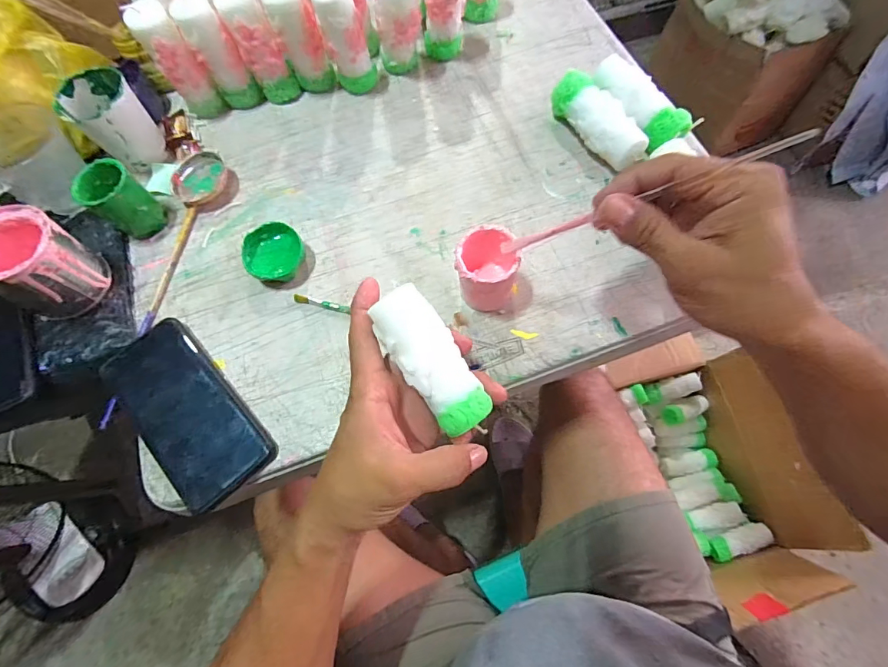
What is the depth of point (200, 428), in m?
0.357
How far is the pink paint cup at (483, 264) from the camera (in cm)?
36.4
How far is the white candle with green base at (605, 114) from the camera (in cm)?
42.8
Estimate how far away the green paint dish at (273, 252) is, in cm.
40.4
